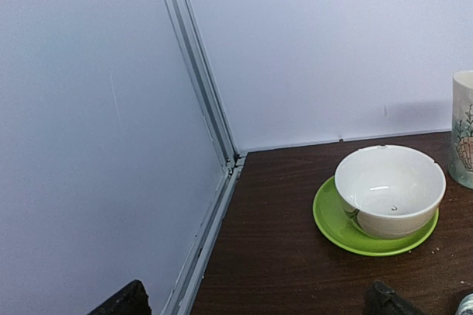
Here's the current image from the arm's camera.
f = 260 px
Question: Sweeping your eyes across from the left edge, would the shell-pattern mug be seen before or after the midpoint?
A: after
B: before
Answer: A

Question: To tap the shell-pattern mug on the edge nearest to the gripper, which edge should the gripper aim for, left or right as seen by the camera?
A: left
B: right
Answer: A

